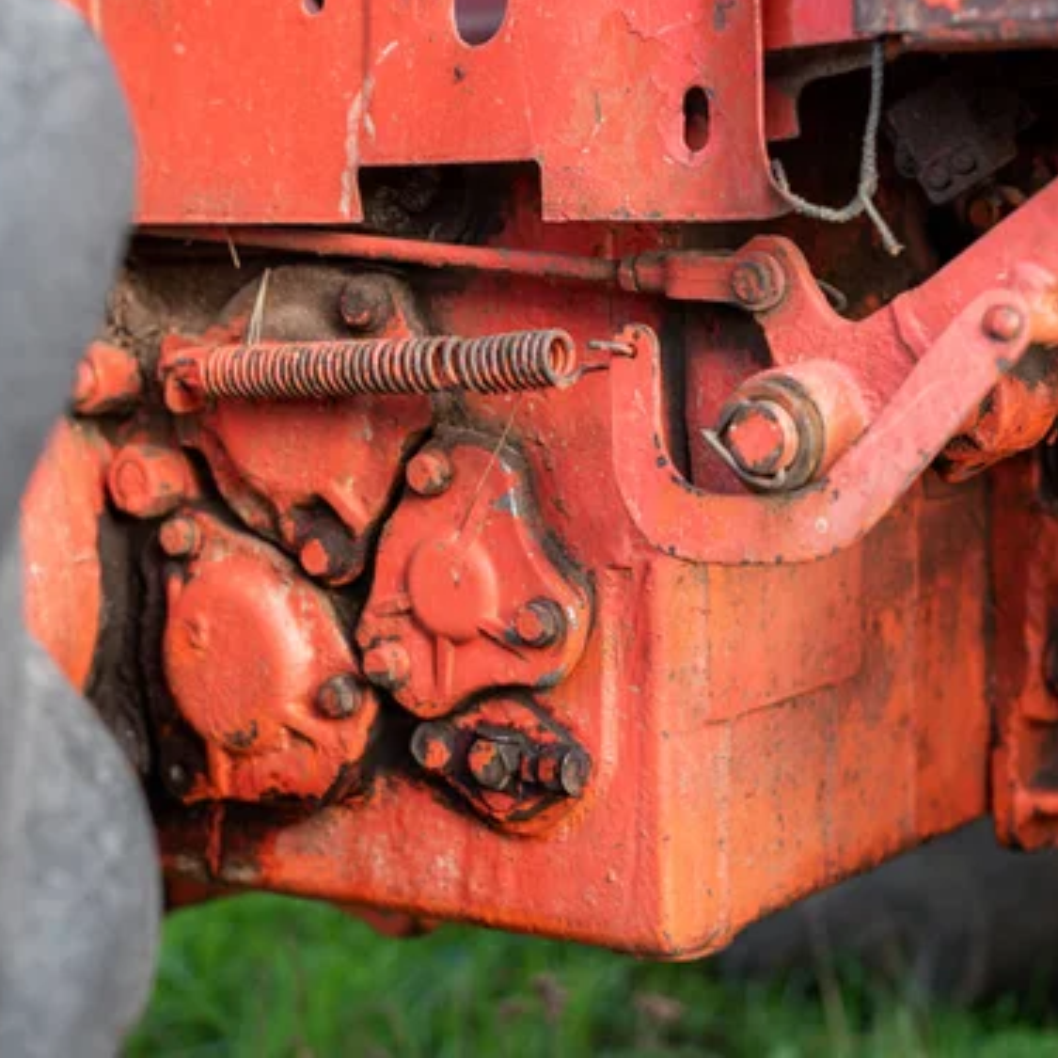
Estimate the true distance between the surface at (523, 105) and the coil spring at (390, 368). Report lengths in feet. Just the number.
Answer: 0.4
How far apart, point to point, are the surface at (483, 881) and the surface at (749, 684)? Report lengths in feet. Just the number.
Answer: 0.5
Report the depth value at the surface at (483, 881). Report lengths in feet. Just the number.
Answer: 4.4
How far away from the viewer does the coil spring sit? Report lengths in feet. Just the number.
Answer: 4.2
